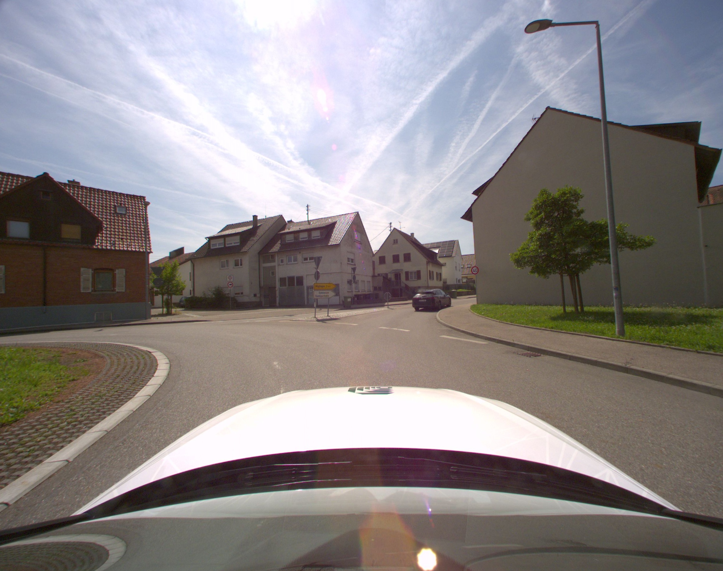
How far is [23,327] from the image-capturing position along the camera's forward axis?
1504 cm

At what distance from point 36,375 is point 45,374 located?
0.88 feet

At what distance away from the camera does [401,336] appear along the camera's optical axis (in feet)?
29.3

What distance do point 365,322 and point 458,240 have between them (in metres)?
42.8

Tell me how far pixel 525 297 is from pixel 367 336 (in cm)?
1264

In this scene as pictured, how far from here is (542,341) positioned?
22.7ft

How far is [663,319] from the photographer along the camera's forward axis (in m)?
7.73

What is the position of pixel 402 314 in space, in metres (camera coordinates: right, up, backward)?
(2.21, -1.86, -16.41)

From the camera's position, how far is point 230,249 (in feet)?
103

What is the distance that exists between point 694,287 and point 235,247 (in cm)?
3593

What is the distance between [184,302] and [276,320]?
2512 centimetres

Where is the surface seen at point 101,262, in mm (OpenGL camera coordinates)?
(-17056, 1360, -17408)

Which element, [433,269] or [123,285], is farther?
[433,269]

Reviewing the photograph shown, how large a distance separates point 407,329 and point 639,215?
12955 millimetres

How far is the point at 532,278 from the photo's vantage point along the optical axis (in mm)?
16565

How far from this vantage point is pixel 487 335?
26.9ft

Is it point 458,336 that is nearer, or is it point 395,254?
point 458,336

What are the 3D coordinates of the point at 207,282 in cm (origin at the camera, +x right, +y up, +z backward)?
(-1906, 21, -3240)

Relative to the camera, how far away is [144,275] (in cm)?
1884

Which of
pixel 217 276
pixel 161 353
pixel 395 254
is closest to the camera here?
pixel 161 353

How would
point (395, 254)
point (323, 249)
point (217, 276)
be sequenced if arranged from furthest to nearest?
point (395, 254), point (217, 276), point (323, 249)

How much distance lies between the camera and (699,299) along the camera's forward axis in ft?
38.4

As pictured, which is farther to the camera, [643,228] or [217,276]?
[217,276]
